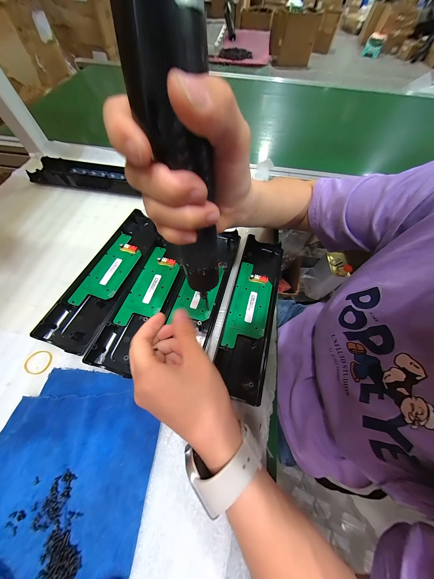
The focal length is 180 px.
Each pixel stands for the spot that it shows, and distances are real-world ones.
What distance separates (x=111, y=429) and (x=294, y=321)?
36.1cm

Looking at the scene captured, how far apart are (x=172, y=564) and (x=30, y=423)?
19.2cm

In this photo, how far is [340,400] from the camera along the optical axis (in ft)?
0.77

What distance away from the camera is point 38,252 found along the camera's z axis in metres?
0.31

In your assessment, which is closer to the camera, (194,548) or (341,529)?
(194,548)

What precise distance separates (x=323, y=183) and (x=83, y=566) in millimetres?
497

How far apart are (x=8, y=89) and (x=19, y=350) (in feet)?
1.62

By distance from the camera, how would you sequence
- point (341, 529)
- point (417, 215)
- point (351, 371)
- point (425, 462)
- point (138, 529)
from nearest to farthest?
1. point (425, 462)
2. point (138, 529)
3. point (417, 215)
4. point (351, 371)
5. point (341, 529)

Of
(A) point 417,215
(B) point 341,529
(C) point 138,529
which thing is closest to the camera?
(C) point 138,529

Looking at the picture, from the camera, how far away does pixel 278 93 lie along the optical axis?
660 millimetres

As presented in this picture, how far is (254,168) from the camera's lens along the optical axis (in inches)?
17.83

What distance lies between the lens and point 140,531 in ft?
0.56

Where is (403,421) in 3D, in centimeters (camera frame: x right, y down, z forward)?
(17.5, 12.4, 17.2)

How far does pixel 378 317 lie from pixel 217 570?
0.29 m

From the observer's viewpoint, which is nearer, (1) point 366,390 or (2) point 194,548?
(2) point 194,548

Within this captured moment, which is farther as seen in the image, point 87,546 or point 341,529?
point 341,529

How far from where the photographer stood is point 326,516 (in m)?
0.58

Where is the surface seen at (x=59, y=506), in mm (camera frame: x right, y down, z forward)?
(-149, 204, 173)

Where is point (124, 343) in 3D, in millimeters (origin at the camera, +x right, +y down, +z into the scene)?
(-123, 72, 246)

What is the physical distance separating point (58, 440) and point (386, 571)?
32.9 cm

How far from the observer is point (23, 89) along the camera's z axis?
0.85 meters

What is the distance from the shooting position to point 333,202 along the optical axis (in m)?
0.26

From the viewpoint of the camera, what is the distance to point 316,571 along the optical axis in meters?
0.13
